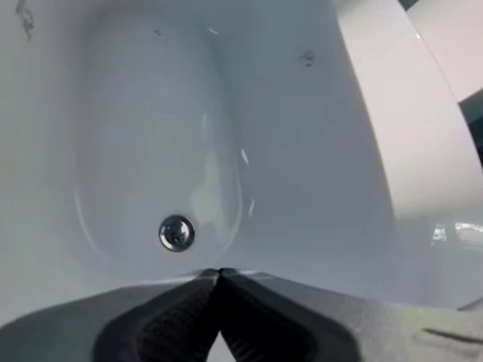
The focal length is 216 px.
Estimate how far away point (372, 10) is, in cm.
31.2
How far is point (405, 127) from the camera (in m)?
0.275
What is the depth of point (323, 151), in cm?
37.6
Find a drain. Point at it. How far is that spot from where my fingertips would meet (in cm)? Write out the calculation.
Where the fingertips would meet: at (235, 267), depth ≈ 11.0 cm
Drain: at (175, 233), depth ≈ 39.0 cm
Forward = object depth - fingertip depth = 39.0 - 11.0 = 28.0 cm
Right of the fingertips ≈ -9.4 cm
Down from the fingertips ≈ 6.8 cm
Straight-line distance = √(forward² + right² + down²) = √(28.0² + (-9.4)² + 6.8²) = 30.3 cm
